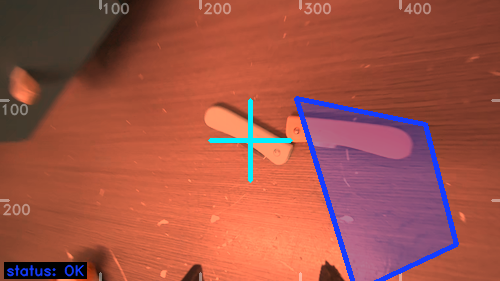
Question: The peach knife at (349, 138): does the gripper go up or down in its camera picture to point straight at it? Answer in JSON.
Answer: {"estimate": "up"}

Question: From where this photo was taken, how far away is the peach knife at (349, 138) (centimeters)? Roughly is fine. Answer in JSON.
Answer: {"estimate_cm": 18}

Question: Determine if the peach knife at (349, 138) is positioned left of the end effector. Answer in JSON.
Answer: {"estimate": false}

